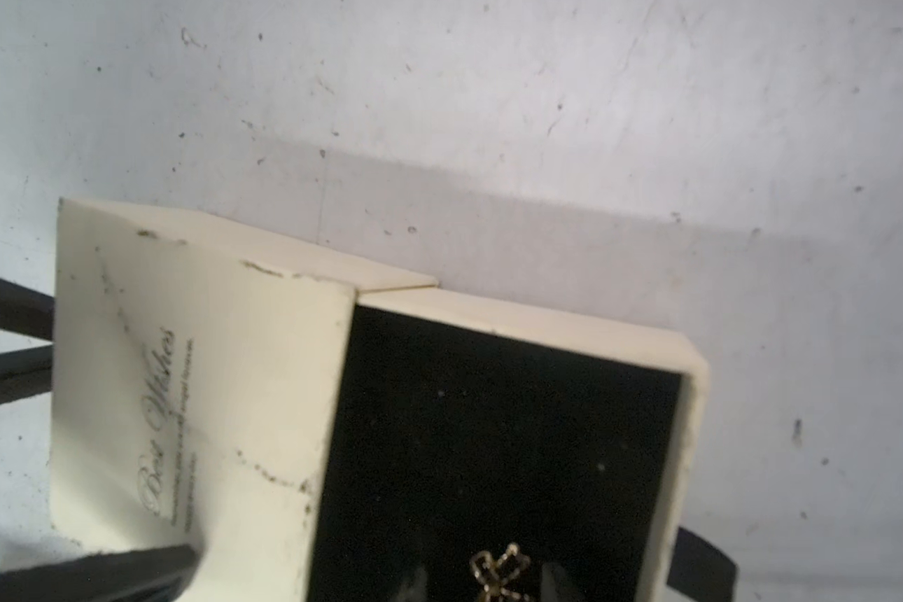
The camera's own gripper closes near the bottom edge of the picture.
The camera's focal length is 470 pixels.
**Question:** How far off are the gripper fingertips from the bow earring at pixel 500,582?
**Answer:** Looks like 0.4 centimetres.

